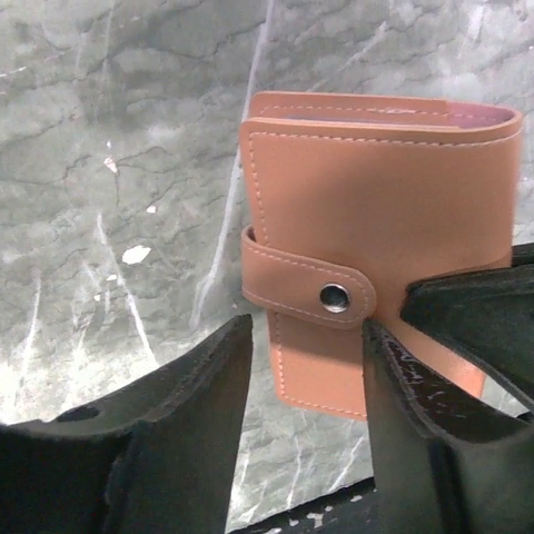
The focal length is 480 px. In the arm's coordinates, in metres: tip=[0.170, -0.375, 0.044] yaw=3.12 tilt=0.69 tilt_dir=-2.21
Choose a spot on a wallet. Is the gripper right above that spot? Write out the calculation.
Wallet: pixel (381, 172)
Where the gripper would land: (300, 320)
Gap right in the picture ≈ 0.013 m
Gap up in the picture ≈ 0.049 m
Picture right, in the arm's axes = (cos(yaw), sin(yaw)) = (cos(3.12), sin(3.12)) = (-1.000, 0.022)
Picture up, in the arm's axes = (-sin(yaw), cos(yaw)) = (-0.022, -1.000)
Move = gap right × picture right + gap up × picture up = 0.013 × (-1.000, 0.022) + 0.049 × (-0.022, -1.000) = (-0.014, -0.049) m
Target = tip + move = (0.170, -0.375) + (-0.014, -0.049) = (0.156, -0.424) m
Length of the move = √((-0.014)² + (-0.049)²) = 0.051 m
Lined up (within 0.02 m)? 0.051 ≥ 0.02, so no
